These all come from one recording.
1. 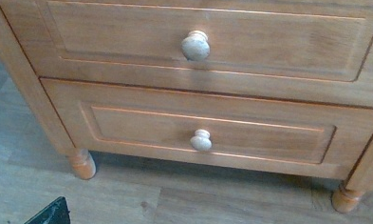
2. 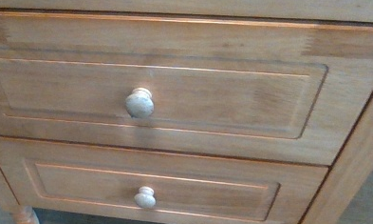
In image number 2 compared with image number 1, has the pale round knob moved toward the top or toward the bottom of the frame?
toward the bottom
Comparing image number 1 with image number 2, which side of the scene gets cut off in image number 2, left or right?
left
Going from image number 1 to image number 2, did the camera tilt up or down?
up
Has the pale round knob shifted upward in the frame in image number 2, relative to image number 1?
no
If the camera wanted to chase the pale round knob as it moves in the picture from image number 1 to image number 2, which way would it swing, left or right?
left
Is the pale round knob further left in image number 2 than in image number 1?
yes
